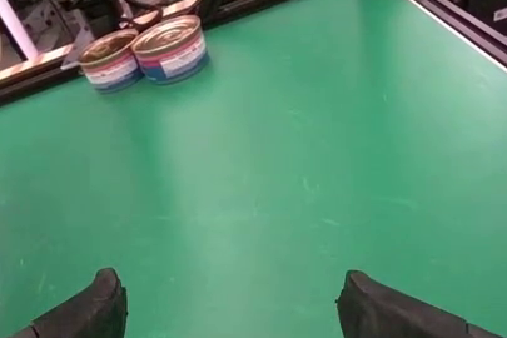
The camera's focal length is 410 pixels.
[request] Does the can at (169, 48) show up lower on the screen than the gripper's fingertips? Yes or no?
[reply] No.
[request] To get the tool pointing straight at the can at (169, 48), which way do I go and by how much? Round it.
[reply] Left by 2 inches; up by 3 inches.
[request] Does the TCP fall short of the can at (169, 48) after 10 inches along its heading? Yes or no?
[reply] Yes.
